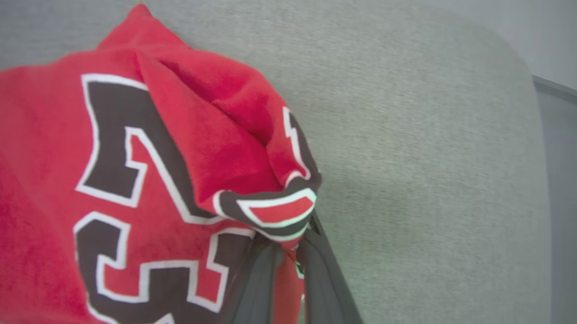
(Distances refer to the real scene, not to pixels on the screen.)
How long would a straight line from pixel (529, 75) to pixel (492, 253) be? Roughly 19.0 cm.
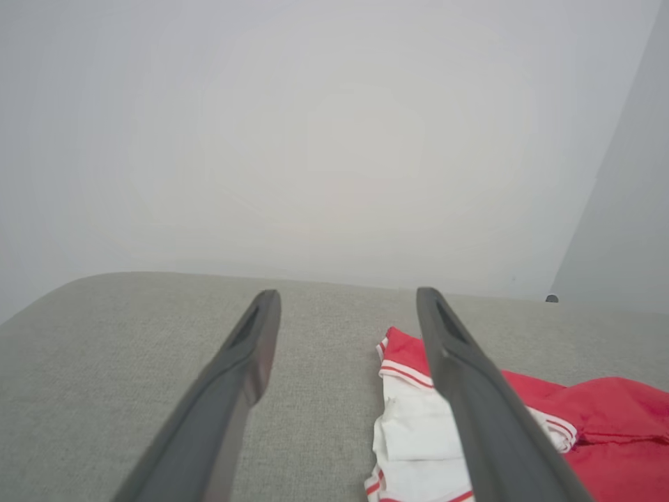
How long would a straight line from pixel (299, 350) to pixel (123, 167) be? Roughly 51.3 cm.
